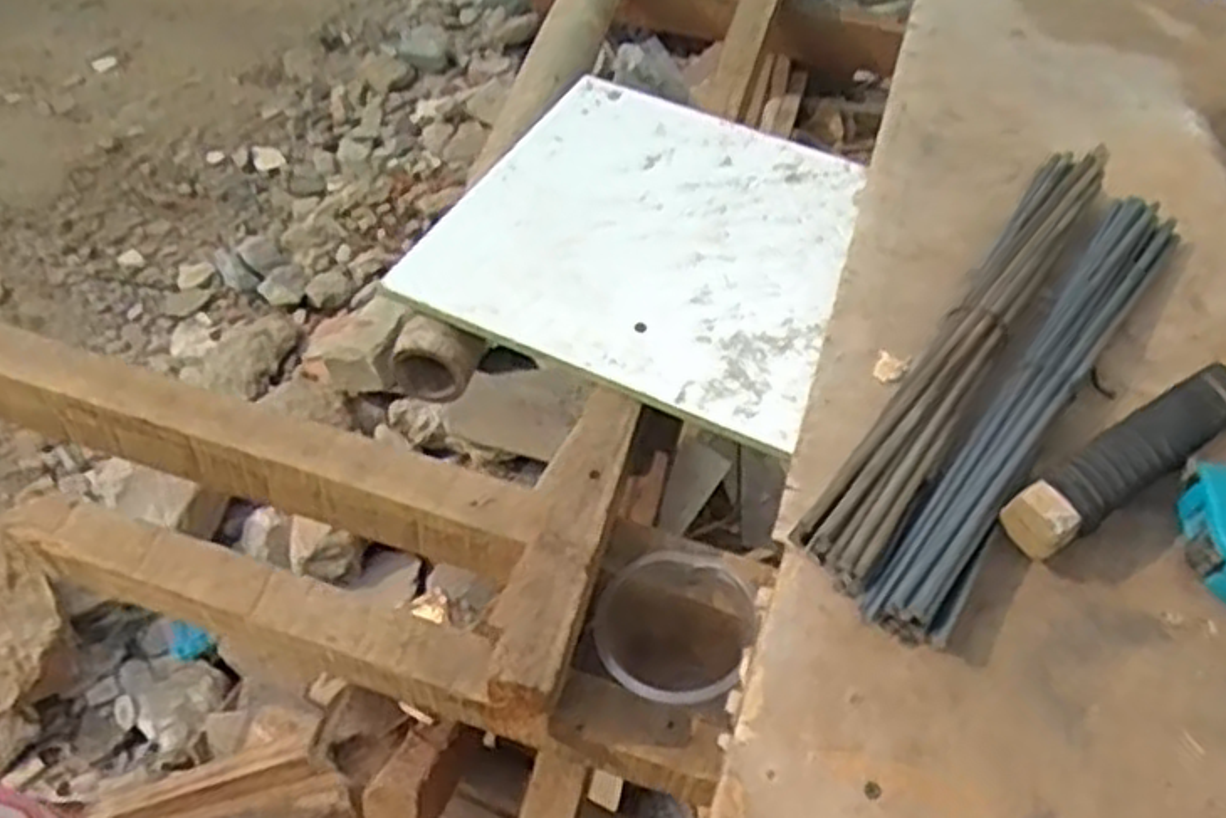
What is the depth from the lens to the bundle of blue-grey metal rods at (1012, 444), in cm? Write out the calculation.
Edges: (1145, 199), (891, 633)
Real size across the view ≈ 30.2 cm
Size in pixels = sqrt((1145 - 891)^2 + (633 - 199)^2) = 503 px
Focal length ≈ 1020 px
Depth = focal length * real size / size in pixels = 1020 * 30.2 / 503 = 61.2 cm
